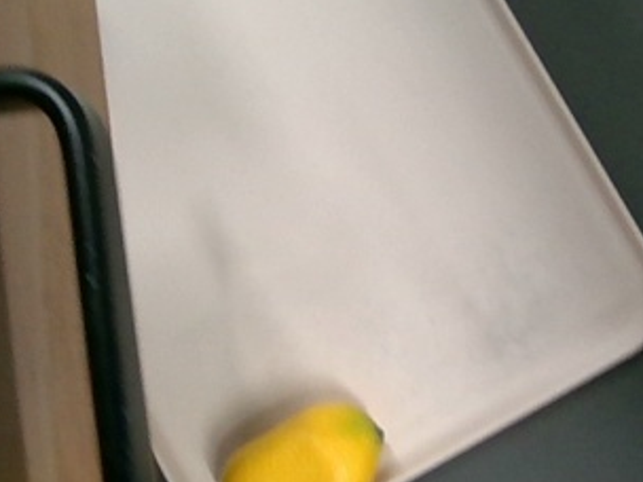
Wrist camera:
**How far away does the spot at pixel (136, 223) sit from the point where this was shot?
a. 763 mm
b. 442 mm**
b

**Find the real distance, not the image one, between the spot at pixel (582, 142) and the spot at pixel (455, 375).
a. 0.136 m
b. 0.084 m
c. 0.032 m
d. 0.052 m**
a

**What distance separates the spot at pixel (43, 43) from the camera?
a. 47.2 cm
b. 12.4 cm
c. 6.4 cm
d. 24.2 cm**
d

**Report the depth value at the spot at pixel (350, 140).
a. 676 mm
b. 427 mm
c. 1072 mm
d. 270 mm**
b

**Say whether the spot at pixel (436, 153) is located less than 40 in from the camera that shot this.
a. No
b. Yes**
b

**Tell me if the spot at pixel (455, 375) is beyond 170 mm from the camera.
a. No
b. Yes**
b

